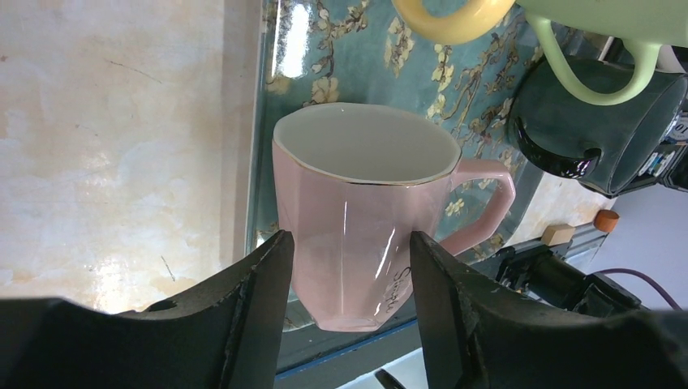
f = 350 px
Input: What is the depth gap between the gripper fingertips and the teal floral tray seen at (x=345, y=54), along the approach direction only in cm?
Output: roughly 9.0 centimetres
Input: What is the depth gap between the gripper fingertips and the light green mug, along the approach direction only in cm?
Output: roughly 8.1 centimetres
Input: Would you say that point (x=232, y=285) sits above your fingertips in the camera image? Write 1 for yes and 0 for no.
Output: 0
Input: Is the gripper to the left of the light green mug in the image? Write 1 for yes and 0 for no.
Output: 1
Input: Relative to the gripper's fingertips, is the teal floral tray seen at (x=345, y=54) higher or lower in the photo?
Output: higher
